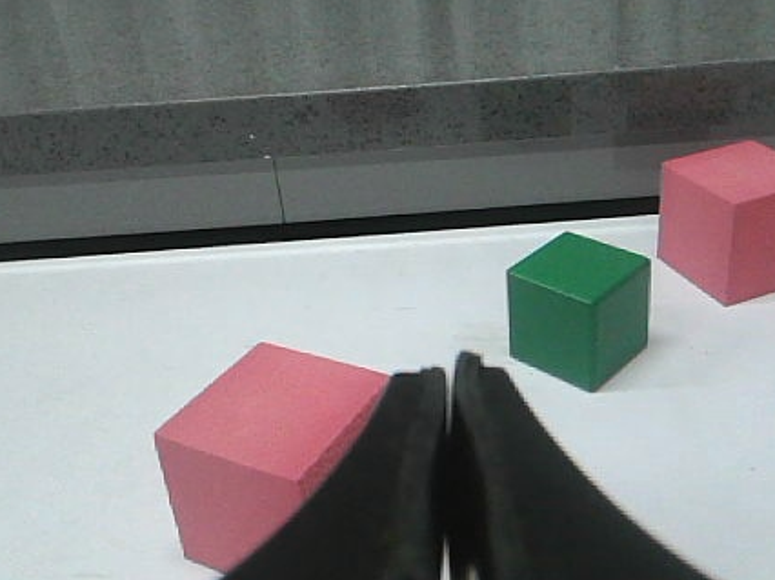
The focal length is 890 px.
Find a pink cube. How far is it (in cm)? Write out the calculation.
Position in the image: (273, 451)
Opposite edges: (174, 523), (338, 360)
Apparent size = sqrt((338 - 174)^2 + (523 - 360)^2) = 231 px
Physical size: about 8.0 cm
Depth = focal length * physical size / apparent size = 890 * 8.0 / 231 = 30.8 cm
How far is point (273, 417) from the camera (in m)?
0.308
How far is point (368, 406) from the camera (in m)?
0.312
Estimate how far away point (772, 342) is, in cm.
42.4
